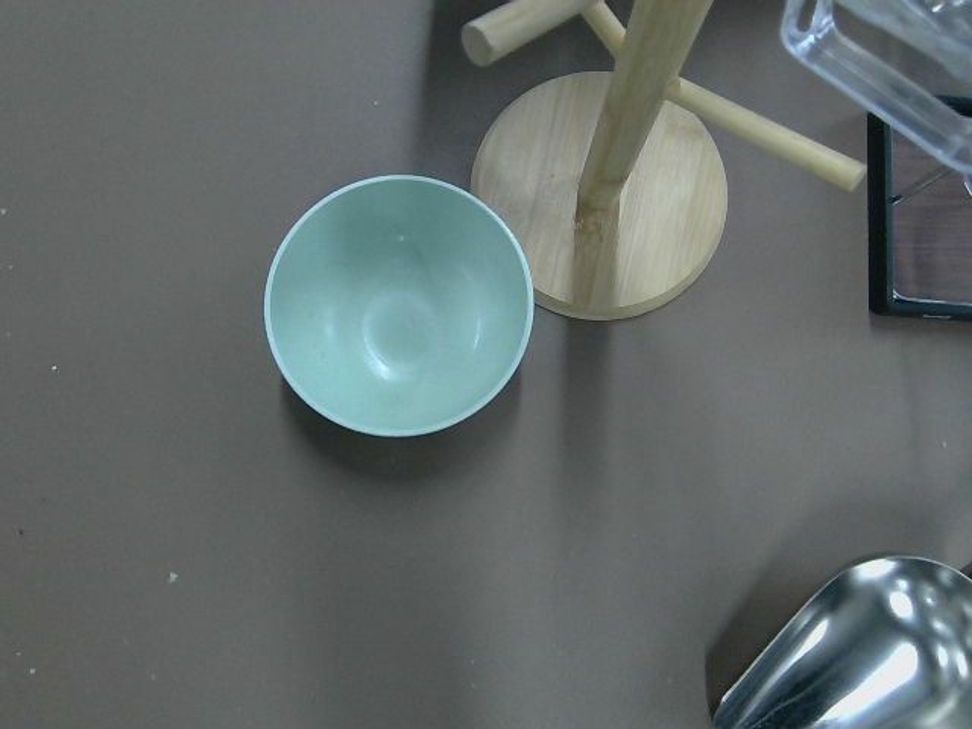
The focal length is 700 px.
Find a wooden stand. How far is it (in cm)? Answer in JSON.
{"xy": [608, 199], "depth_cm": 38.5}
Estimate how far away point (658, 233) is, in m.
0.401
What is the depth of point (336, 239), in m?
0.373
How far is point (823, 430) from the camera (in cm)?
39.3
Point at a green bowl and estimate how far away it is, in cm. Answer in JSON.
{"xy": [398, 304], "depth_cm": 39.6}
